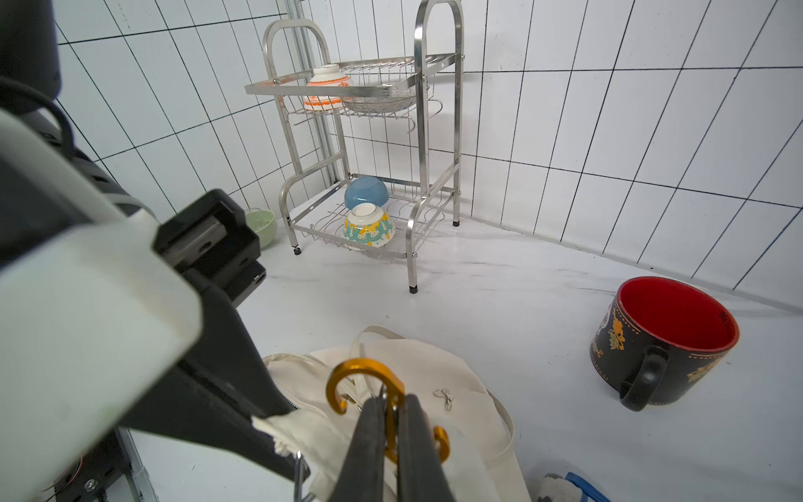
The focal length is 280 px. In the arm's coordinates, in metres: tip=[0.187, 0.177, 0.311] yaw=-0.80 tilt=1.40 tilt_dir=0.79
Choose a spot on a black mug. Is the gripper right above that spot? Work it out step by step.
Black mug: pixel (650, 339)
Where the gripper would land: (391, 411)
Gap right in the picture ~ 0.260 m
Gap up in the picture ~ 0.145 m
Picture right, in the arm's axes = (cos(yaw), sin(yaw)) = (cos(-0.80), sin(-0.80)) = (0.697, -0.717)
Picture up, in the arm's axes = (-sin(yaw), cos(yaw)) = (0.717, 0.697)
Move = gap right * picture right + gap up * picture up = 0.260 * (0.697, -0.717) + 0.145 * (0.717, 0.697) = (0.285, -0.085) m
New position = tip + move = (0.187, 0.177) + (0.285, -0.085) = (0.472, 0.092) m
Length of the move = sqrt(0.285**2 + (-0.085)**2) = 0.297 m
Lined up (within 0.02 m)? 0.297 >= 0.02, so no
